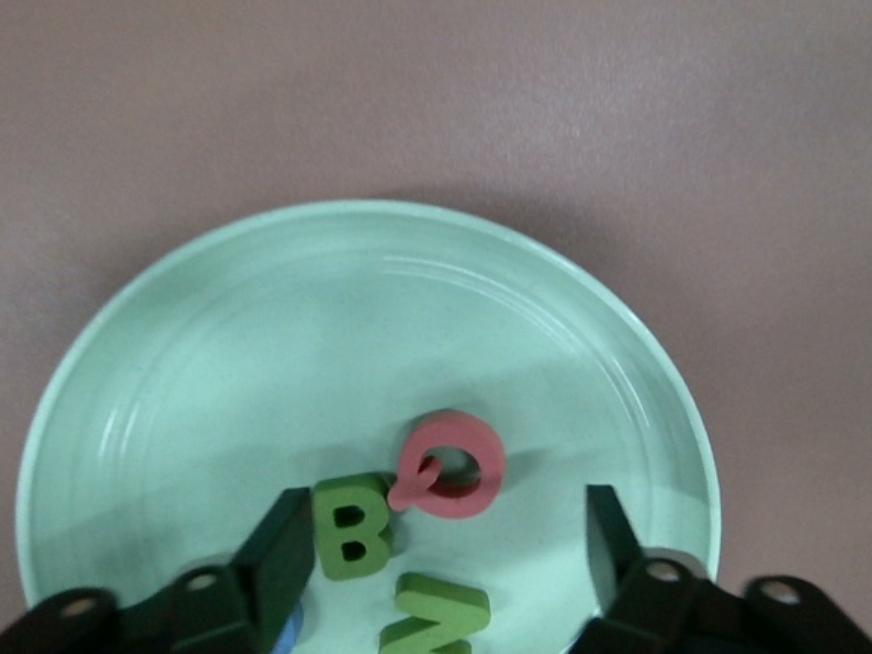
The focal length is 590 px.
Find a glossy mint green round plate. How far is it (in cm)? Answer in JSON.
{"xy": [269, 360], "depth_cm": 17.3}
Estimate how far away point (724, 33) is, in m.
0.168
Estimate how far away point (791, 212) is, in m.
0.176
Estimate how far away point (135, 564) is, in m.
0.176
